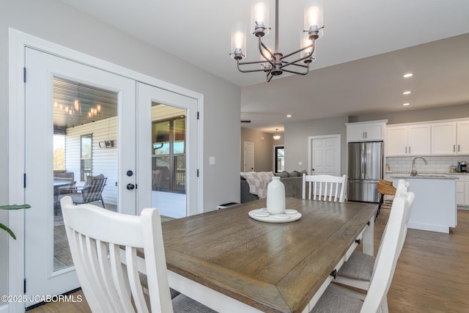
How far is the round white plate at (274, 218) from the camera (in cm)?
145.6
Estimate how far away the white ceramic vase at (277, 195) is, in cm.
153.9
